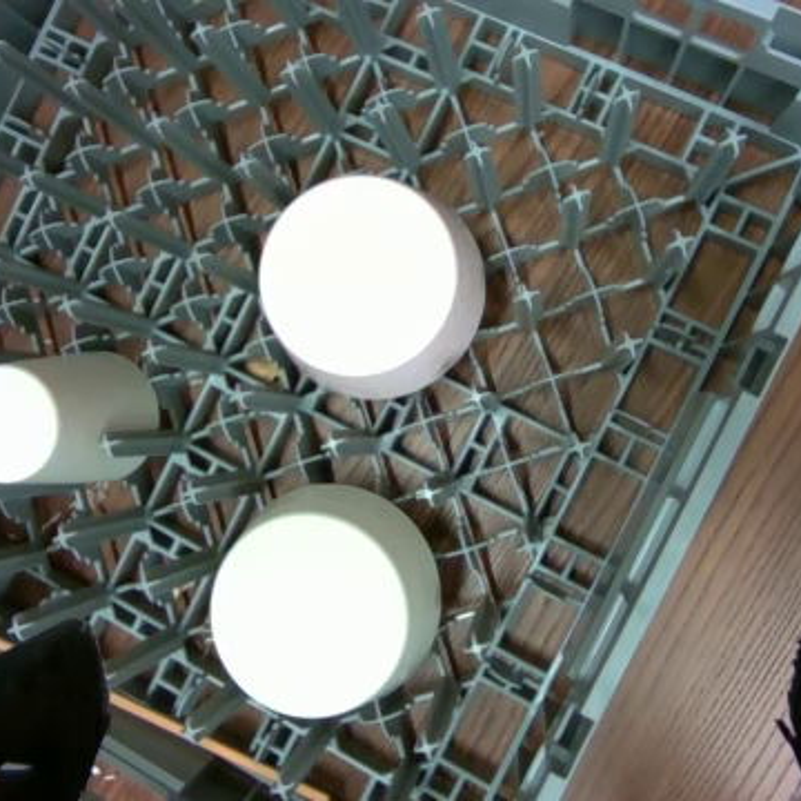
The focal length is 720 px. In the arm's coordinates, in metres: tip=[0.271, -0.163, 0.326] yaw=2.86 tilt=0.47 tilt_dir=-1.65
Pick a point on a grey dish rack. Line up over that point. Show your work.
Grey dish rack: at (523, 119)
Where the gripper would land: (504, 474)
Gap right in the picture ~ 0.012 m
Gap up in the picture ~ 0.201 m
Picture right, in the arm's axes = (cos(yaw), sin(yaw)) = (cos(2.86), sin(2.86)) = (-0.961, 0.278)
Picture up, in the arm's axes = (-sin(yaw), cos(yaw)) = (-0.278, -0.961)
Move = gap right * picture right + gap up * picture up = 0.012 * (-0.961, 0.278) + 0.201 * (-0.278, -0.961) = (-0.067, -0.190) m
Goal = tip + move = (0.271, -0.163) + (-0.067, -0.190) = (0.204, -0.353) m
Length of the move = sqrt((-0.067)**2 + (-0.190)**2) = 0.201 m
Lined up to begin with (within 0.02 m)? 0.201 >= 0.02, so no
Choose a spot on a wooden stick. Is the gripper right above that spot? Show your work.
Wooden stick: at (132, 708)
Where the gripper would land: (504, 474)
Gap right in the picture ~ -0.216 m
Gap up in the picture ~ -0.136 m
Picture right, in the arm's axes = (cos(yaw), sin(yaw)) = (cos(2.86), sin(2.86)) = (-0.961, 0.278)
Picture up, in the arm's axes = (-sin(yaw), cos(yaw)) = (-0.278, -0.961)
Move = gap right * picture right + gap up * picture up = -0.216 * (-0.961, 0.278) + (-0.136) * (-0.278, -0.961) = (0.245, 0.071) m
Goal = tip + move = (0.271, -0.163) + (0.245, 0.071) = (0.516, -0.092) m
Length of the move = sqrt(0.245**2 + 0.071**2) = 0.255 m
Lined up (within 0.02 m)? 0.255 >= 0.02, so no
